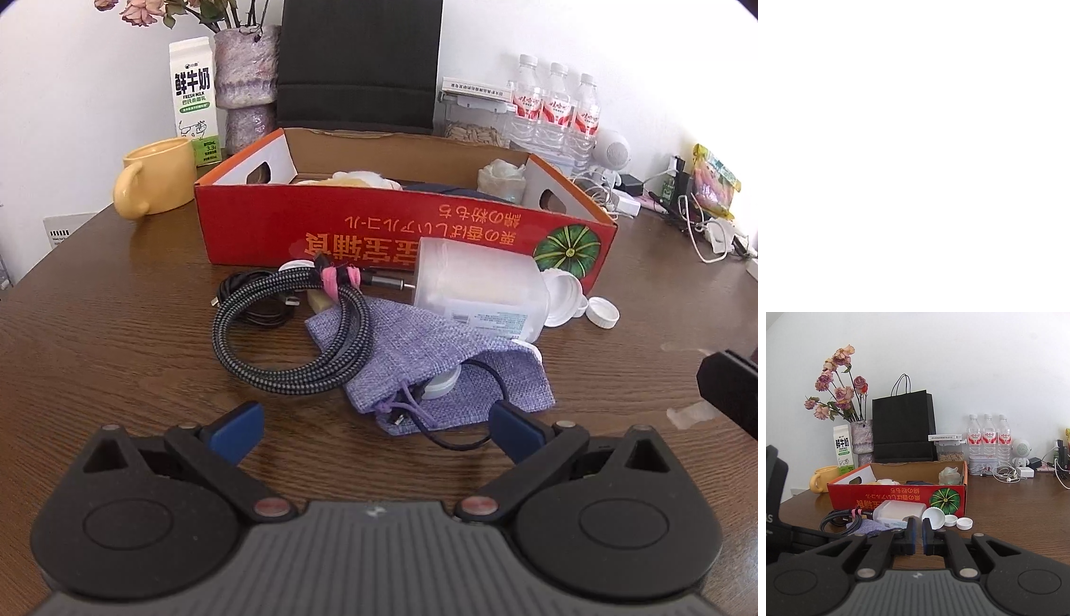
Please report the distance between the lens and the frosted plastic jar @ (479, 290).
The camera is 19.9 cm from the frosted plastic jar @ (479, 290).
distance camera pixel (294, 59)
Around 44.4 cm.
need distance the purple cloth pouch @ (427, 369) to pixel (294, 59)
Close to 54.3 cm.
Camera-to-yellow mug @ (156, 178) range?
It's 33.3 cm away.
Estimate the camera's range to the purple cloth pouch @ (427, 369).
Maybe 15.6 cm.
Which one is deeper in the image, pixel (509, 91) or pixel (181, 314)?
Pixel (509, 91) lies farther out.
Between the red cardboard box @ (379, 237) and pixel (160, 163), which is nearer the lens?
The red cardboard box @ (379, 237) sits closer.
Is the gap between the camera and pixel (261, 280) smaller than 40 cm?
yes
